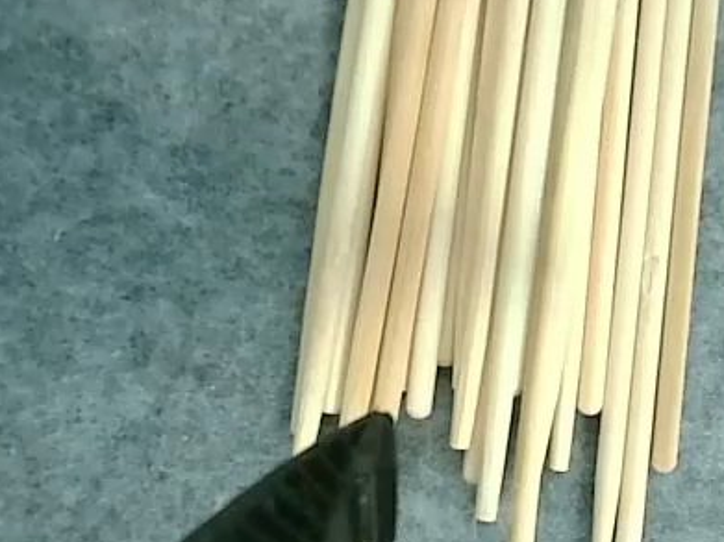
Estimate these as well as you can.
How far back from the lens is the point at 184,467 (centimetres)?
17.7
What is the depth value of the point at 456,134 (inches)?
6.5
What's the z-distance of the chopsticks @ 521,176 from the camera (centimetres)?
16.3
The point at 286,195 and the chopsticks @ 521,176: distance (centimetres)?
4.8
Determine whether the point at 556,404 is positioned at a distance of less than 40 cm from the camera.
yes
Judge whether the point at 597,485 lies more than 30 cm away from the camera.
no
